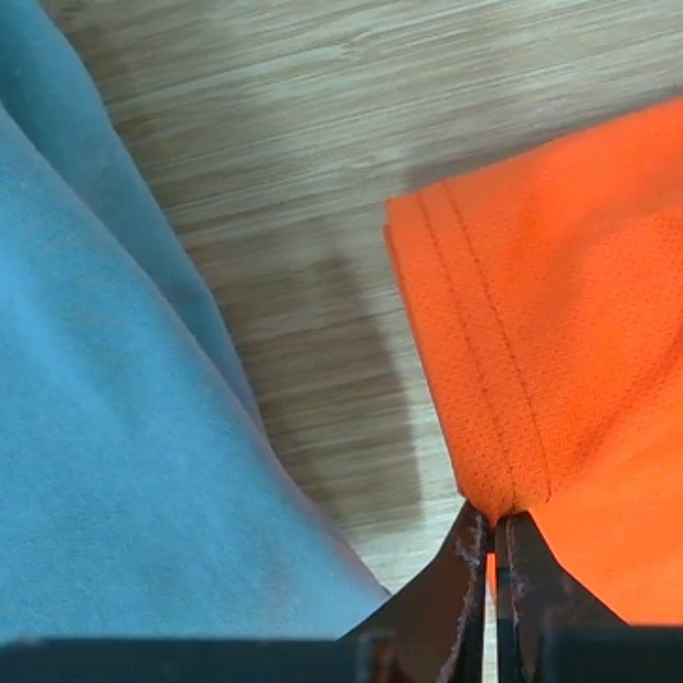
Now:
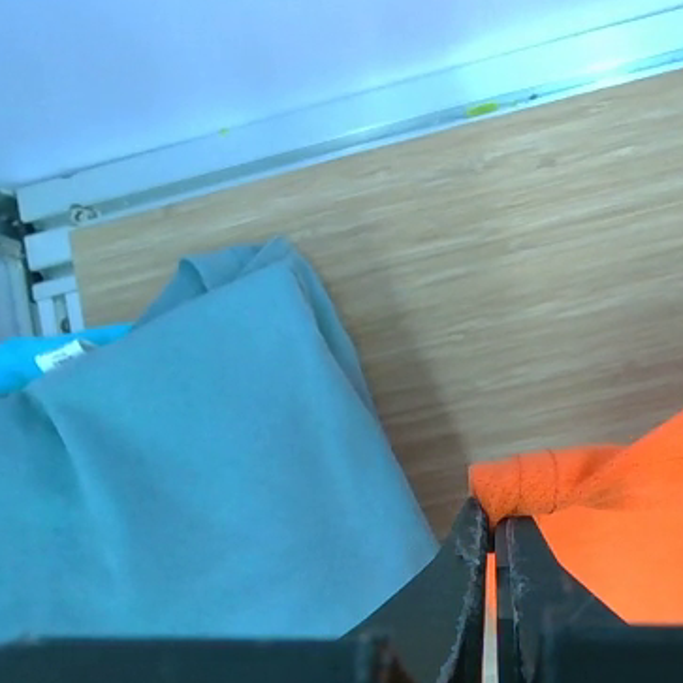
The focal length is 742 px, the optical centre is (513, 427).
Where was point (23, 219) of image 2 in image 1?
out of view
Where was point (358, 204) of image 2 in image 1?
out of view
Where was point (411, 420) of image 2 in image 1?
[244, 234]
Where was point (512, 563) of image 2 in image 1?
on the gripper
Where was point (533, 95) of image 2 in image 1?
out of view
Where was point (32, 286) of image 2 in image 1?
out of view
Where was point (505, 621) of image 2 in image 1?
on the gripper
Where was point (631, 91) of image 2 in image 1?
out of view
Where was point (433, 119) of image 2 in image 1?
out of view
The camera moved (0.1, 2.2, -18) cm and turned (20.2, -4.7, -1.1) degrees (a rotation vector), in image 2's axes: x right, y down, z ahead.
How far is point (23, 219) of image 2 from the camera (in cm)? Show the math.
Same point in image 1: out of view, so can't triangulate
Depth ~ 43.9 cm
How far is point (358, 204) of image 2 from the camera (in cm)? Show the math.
Same point in image 1: out of view, so can't triangulate
Depth ~ 39.4 cm
